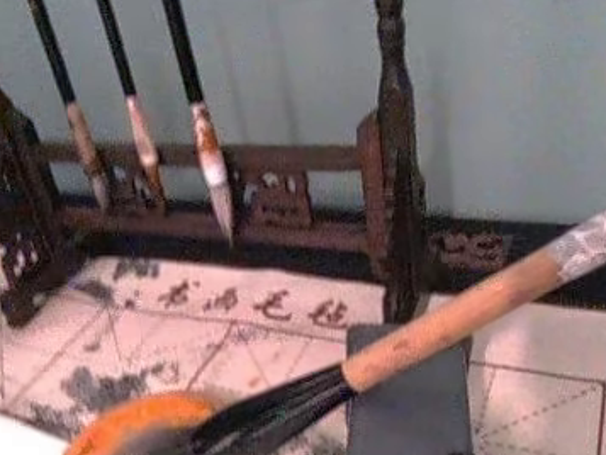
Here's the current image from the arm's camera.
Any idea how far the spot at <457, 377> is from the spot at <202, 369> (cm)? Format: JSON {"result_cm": 16.7}
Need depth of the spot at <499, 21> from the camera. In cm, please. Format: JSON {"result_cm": 39.8}
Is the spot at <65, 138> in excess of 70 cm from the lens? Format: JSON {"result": false}
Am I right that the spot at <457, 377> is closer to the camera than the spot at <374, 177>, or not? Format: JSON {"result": true}
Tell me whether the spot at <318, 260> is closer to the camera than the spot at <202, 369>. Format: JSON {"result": false}
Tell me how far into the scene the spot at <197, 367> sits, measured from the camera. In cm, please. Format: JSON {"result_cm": 37.2}
